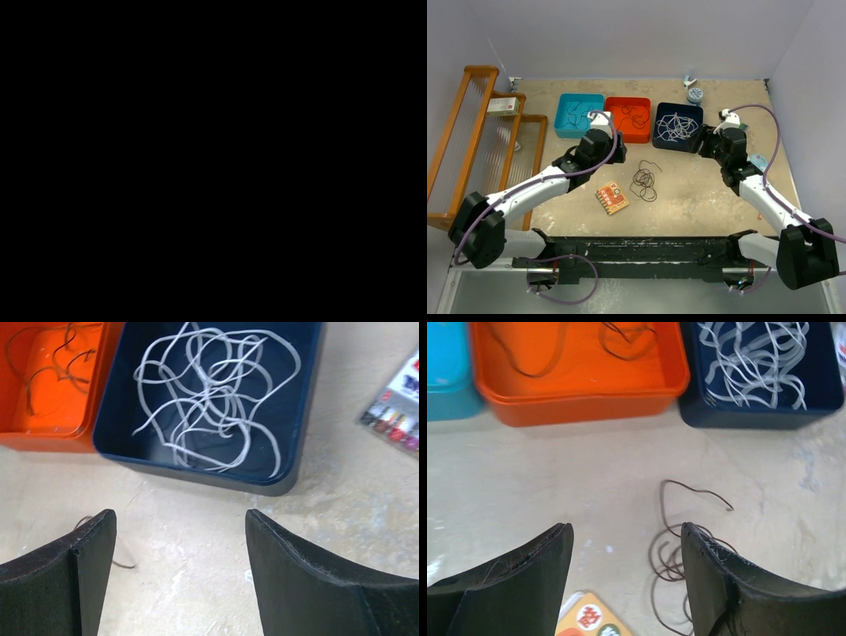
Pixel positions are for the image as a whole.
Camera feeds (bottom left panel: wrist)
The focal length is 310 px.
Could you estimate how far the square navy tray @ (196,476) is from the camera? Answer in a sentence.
From the viewpoint of this photo, the square navy tray @ (196,476) is 26.0 centimeters away.
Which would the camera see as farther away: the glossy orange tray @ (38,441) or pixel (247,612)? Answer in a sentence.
Comparing pixel (247,612) and the glossy orange tray @ (38,441), the more distant object is the glossy orange tray @ (38,441).
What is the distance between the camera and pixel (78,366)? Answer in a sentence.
Relative to the camera, pixel (78,366) sits at a depth of 38.6 centimeters.
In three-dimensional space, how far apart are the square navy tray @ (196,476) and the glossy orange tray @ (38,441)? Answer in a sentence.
The square navy tray @ (196,476) and the glossy orange tray @ (38,441) sit about 19.7 centimeters from each other.
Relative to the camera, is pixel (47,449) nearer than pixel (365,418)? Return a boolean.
false
